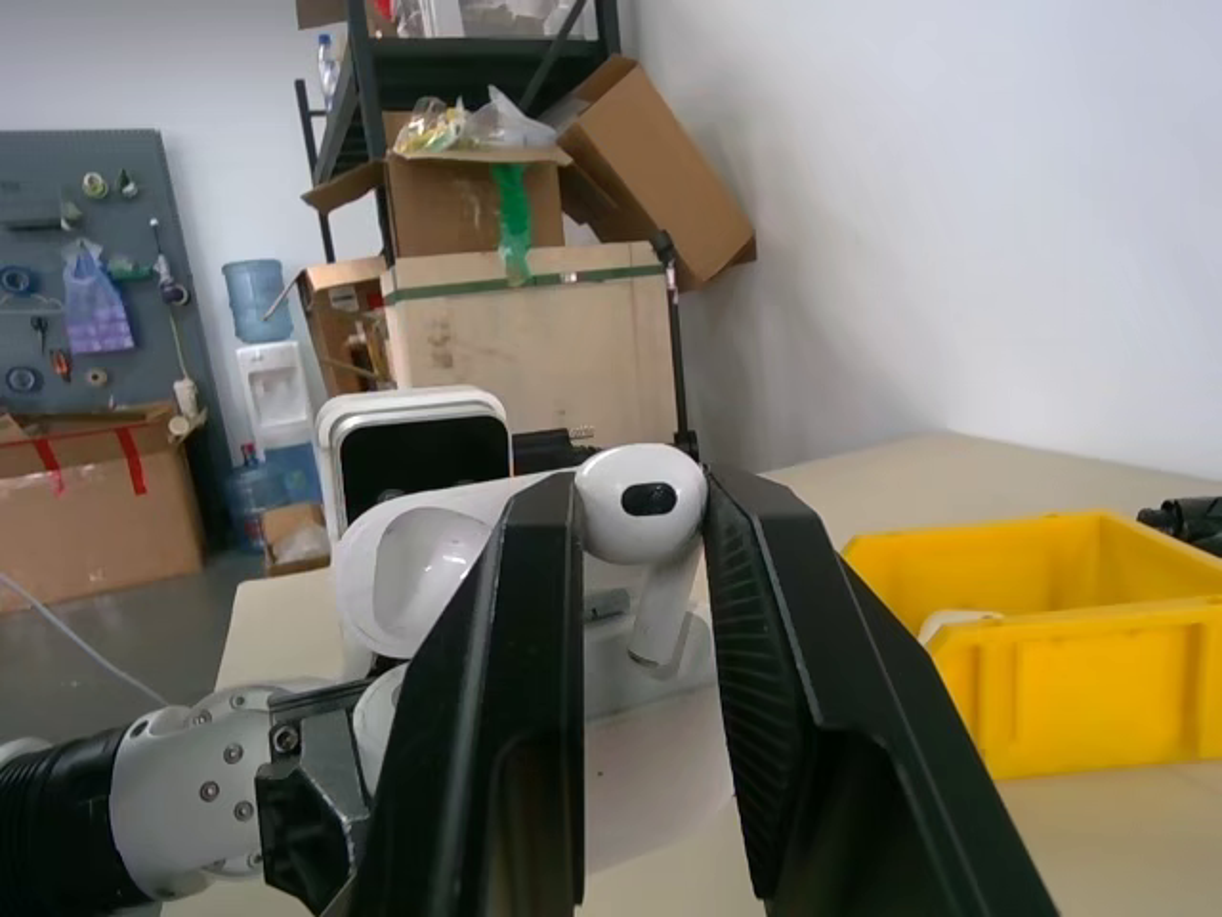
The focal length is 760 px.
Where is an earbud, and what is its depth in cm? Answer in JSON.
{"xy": [642, 491], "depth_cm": 9.6}
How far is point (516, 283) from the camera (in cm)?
107.8
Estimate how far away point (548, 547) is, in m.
0.074
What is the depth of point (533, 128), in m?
1.092
